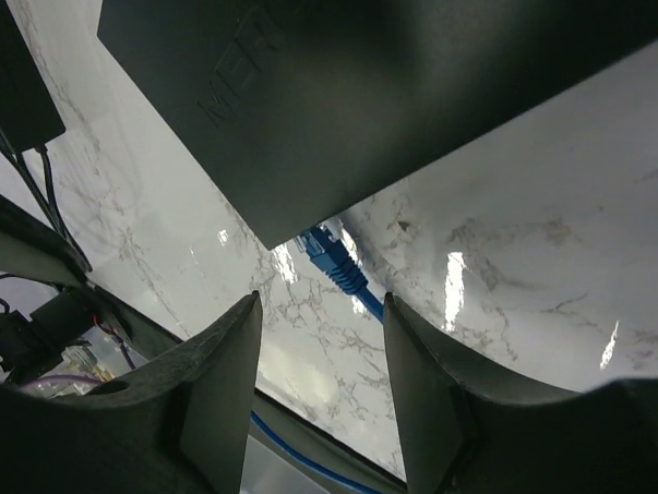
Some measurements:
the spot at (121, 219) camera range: 0.326m
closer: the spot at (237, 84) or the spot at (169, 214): the spot at (237, 84)
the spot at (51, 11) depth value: 0.208m
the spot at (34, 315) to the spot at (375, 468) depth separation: 0.221m
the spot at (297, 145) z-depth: 0.123m
